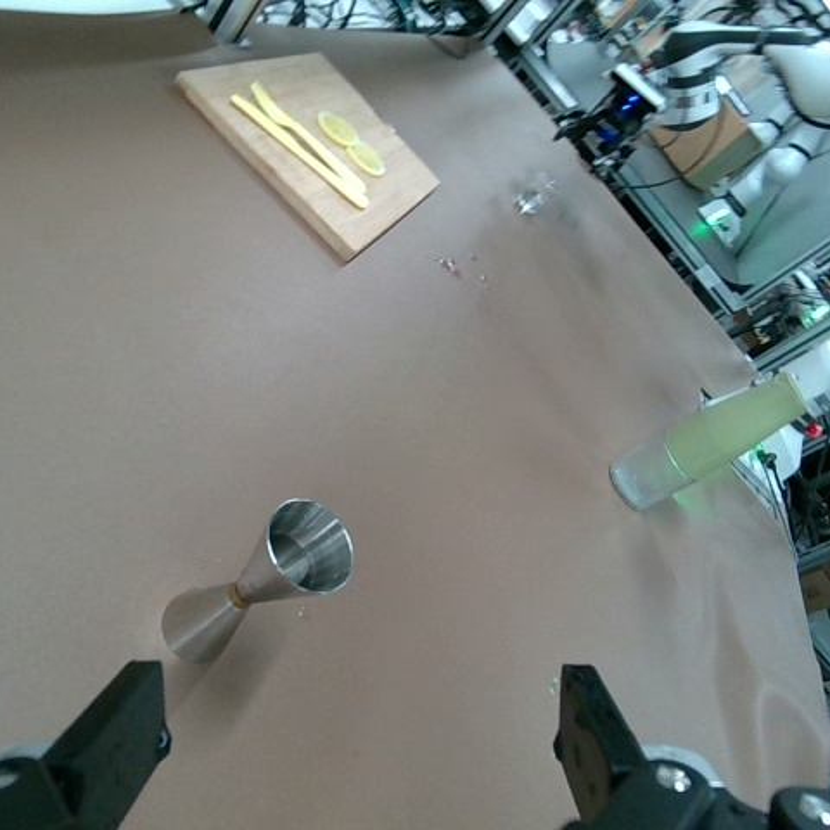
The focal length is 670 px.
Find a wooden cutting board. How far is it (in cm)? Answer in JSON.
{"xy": [303, 85], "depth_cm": 80.7}
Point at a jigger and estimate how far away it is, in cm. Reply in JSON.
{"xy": [303, 552], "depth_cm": 32.7}
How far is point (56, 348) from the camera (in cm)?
41.0
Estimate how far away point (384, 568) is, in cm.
50.0
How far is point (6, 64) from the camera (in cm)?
51.1
